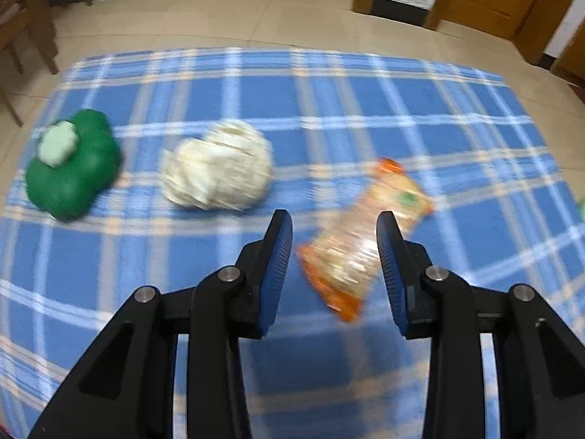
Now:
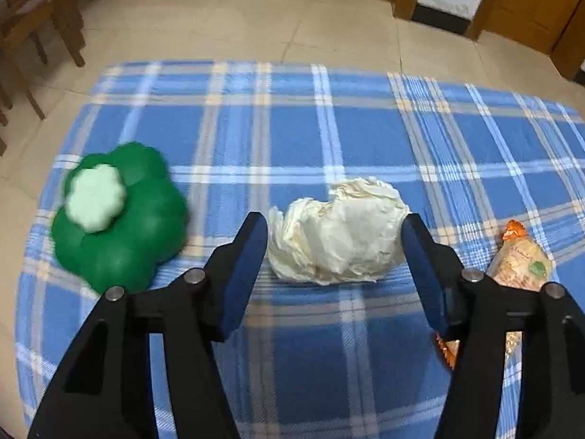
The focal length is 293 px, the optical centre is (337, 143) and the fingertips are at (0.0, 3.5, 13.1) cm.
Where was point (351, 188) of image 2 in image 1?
[215, 136]
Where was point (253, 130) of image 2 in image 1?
[176, 97]
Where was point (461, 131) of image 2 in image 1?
[353, 90]
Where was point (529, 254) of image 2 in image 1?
[400, 186]
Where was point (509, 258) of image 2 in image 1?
[376, 188]
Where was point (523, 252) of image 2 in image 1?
[393, 184]
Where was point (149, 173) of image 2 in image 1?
[95, 126]
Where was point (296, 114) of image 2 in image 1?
[209, 84]
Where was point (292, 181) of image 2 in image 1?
[198, 131]
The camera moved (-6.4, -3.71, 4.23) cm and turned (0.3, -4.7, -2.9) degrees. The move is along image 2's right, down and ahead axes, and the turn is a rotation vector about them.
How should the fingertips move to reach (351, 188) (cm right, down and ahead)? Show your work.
Match in image 1: (215, 136)
Lens distortion: too large to triangulate
Depth: about 13.9 cm
Right of the camera = (x - centre x) * depth / focal length = (351 - 337) * 13.9 / 293 = 0.7 cm
Down from the camera = (y - centre y) * depth / focal length = (188 - 143) * 13.9 / 293 = 2.1 cm
From the fingertips = (right, down, depth) - fingertips = (0.7, 2.1, 13.9) - (0.0, 3.5, 13.1) = (0.7, -1.4, 0.8) cm
Would closing now pinch that exact spot? maybe
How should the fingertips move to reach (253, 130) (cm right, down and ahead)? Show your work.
Match in image 1: (176, 97)
Lens distortion: too large to triangulate
Depth: about 19.8 cm
Right of the camera: about -5.9 cm
Down from the camera: about -0.9 cm
From the fingertips = (right, down, depth) - fingertips = (-5.9, -0.9, 19.8) - (0.0, 3.5, 13.1) = (-5.9, -4.4, 6.7) cm
Would closing now pinch that exact spot? no
